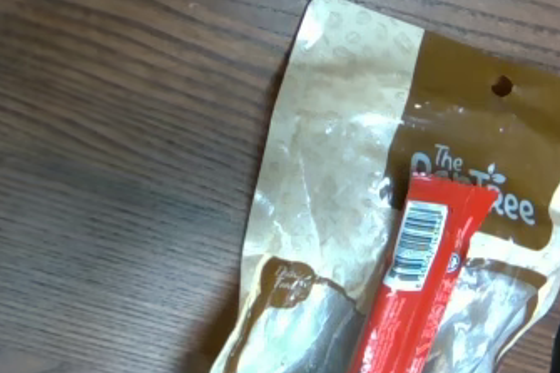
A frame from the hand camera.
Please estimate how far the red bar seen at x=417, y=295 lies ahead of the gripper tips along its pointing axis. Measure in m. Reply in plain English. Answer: Roughly 0.080 meters ahead of the tips.
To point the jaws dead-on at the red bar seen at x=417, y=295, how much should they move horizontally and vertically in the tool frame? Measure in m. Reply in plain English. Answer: It's 0.057 meters right and 0.061 meters down in the gripper's frame.
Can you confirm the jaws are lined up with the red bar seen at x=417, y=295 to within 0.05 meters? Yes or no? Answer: No
